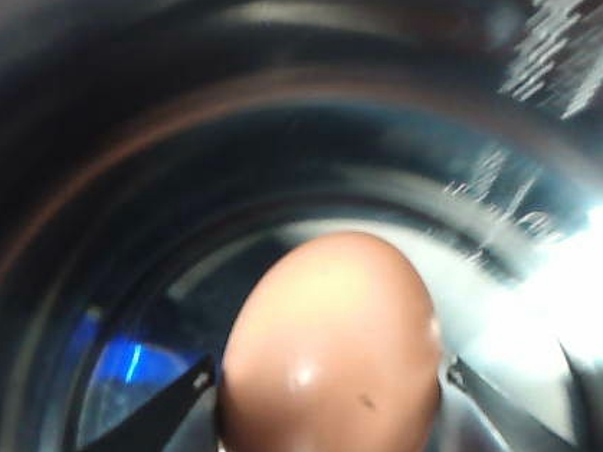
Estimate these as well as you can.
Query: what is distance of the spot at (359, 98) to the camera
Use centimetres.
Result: 18.1
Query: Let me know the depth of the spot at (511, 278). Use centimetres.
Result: 19.0
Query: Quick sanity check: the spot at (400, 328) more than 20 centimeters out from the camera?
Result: No
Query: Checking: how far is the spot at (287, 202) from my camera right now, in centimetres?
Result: 20.4
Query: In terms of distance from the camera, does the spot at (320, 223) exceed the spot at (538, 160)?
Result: Yes
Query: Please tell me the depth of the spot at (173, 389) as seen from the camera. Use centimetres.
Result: 11.1
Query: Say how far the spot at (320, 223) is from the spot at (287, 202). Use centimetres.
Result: 1.3
